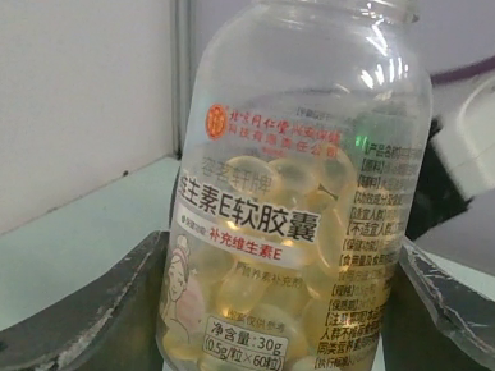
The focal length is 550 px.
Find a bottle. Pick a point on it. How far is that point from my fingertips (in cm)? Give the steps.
Where the fingertips would meet: pixel (281, 247), depth ≈ 14.9 cm
Bottle: pixel (308, 128), depth ≈ 9.6 cm
Forward = object depth − fingertip depth = 9.6 − 14.9 = -5.3 cm
Right of the fingertips ≈ 0.5 cm
Down from the fingertips ≈ -2.8 cm
Straight-line distance = √(forward² + right² + down²) = √((-5.3)² + 0.5² + (-2.8)²) = 6.0 cm
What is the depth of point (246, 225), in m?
0.100
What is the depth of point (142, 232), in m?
0.769
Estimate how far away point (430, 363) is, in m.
0.096
